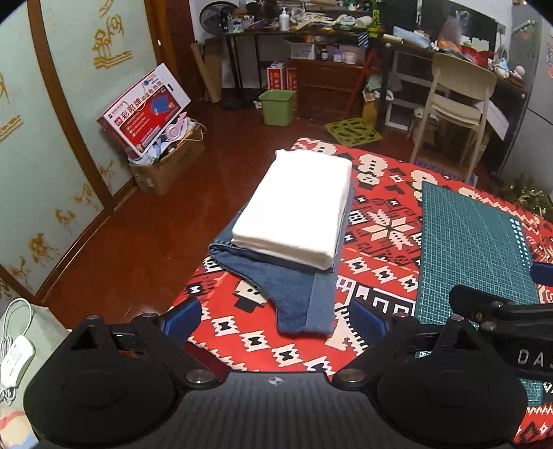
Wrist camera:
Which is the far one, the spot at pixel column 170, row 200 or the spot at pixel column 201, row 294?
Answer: the spot at pixel column 170, row 200
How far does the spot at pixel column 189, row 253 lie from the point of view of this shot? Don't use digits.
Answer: one hundred eight centimetres
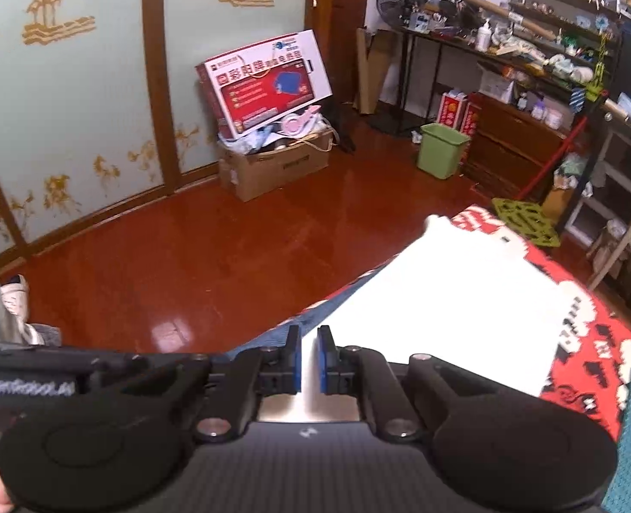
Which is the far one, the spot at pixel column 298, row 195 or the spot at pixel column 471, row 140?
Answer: the spot at pixel column 471, row 140
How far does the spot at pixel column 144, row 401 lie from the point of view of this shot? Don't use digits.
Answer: six centimetres
